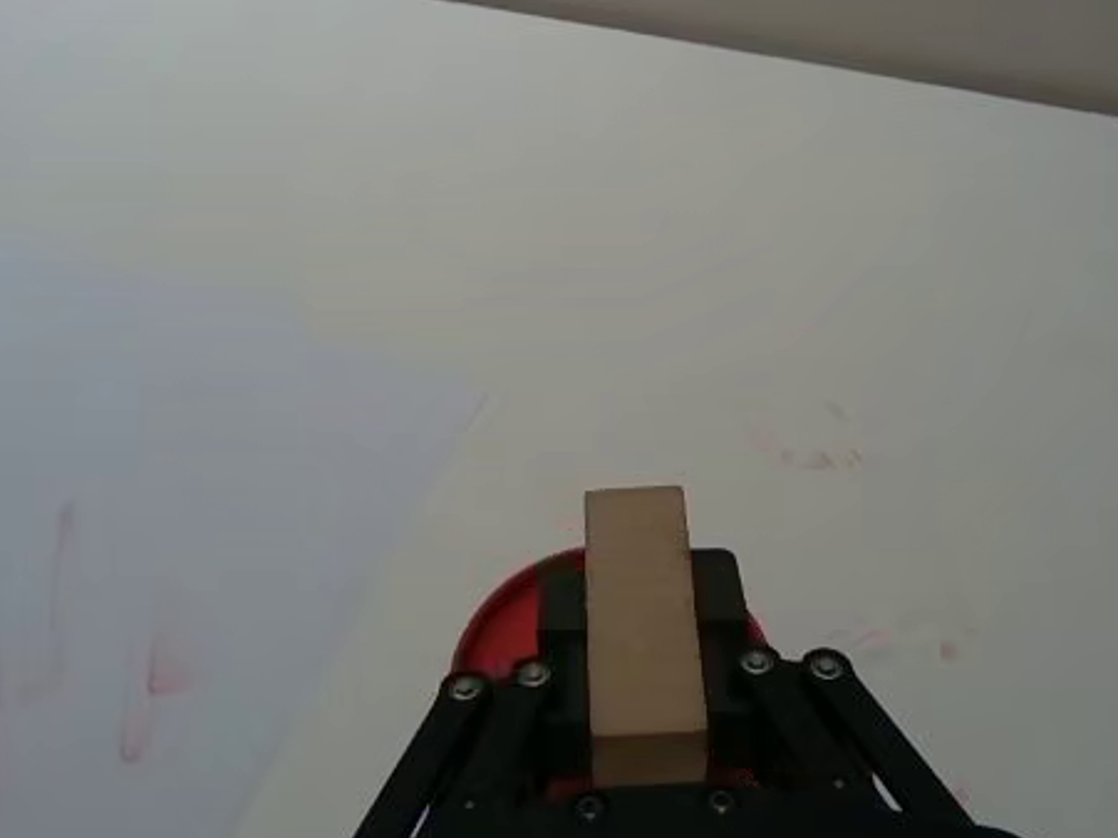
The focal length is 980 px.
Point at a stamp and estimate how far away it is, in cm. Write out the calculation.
Location: (640, 544)
Opposite edges: (588, 638), (697, 634)
Size in the image = sqrt((697 - 588)**2 + (638 - 634)**2) = 109 px
Real size ~ 1.6 cm
Distance = focal length * real size / size in the image = 980 * 1.6 / 109 = 14.4 cm
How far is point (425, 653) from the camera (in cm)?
21.1
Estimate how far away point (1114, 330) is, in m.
0.281
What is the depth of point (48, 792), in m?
0.190
